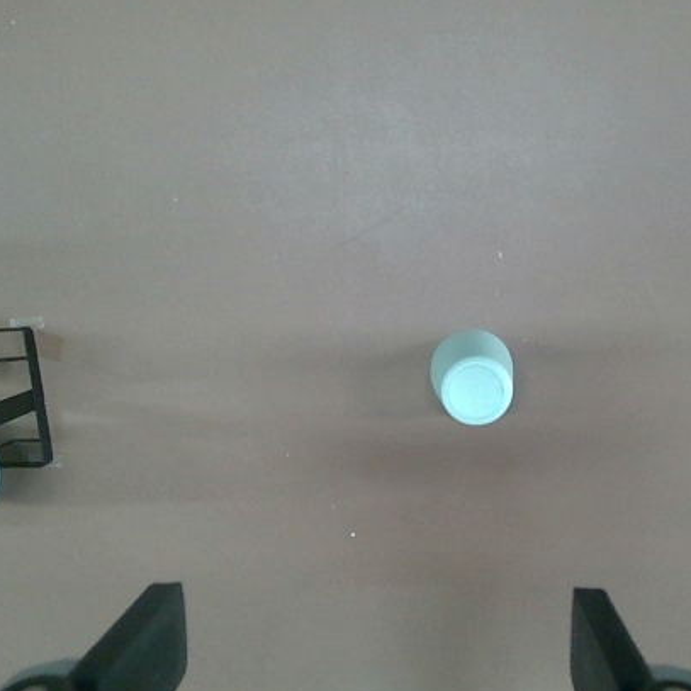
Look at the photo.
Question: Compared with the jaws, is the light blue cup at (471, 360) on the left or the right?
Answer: right

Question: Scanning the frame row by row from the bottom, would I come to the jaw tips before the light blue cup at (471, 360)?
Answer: yes

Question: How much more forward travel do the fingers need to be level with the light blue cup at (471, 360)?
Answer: approximately 0.351 m

